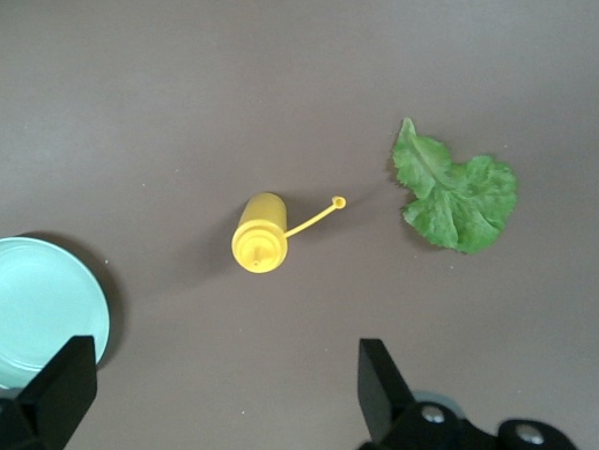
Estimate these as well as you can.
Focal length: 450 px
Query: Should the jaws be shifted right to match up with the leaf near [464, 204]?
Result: Yes.
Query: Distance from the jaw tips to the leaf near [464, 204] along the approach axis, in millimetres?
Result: 335
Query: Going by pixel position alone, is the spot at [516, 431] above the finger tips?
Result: No.
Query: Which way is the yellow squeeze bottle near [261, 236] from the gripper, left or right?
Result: right
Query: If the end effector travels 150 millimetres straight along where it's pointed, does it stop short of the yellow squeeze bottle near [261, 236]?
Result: Yes.
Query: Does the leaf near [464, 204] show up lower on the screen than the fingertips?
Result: No.
